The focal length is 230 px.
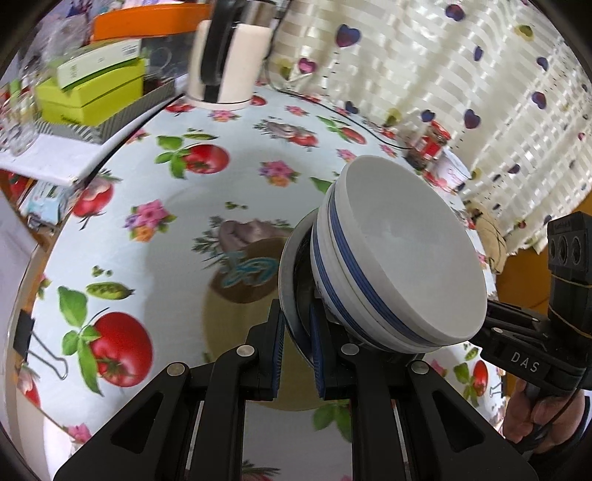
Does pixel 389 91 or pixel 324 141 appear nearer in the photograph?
pixel 324 141

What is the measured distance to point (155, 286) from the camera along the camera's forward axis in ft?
0.583

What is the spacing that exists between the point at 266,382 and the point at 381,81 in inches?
25.61

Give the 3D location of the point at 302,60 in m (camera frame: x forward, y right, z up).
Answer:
(0.445, 0.021, 0.491)

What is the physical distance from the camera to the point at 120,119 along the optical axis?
24.2cm

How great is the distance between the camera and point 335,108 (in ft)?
1.748

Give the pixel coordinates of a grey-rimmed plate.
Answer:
(287,292)

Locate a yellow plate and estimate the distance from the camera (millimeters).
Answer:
[231,320], 161 millimeters

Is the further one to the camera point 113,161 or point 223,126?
point 223,126

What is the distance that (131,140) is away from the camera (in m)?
0.248

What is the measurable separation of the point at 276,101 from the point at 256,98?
0.046m

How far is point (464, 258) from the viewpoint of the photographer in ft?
0.400

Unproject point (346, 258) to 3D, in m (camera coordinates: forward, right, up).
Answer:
(0.084, 0.019, -0.004)

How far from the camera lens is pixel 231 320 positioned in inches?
6.38

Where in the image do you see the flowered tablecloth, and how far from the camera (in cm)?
(155, 229), 20.4 cm

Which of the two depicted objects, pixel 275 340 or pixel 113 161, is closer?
pixel 275 340

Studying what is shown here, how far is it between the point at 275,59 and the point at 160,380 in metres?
0.610

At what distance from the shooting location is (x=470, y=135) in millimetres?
477

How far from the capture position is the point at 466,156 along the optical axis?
0.514 m

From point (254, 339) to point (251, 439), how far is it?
0.133 meters
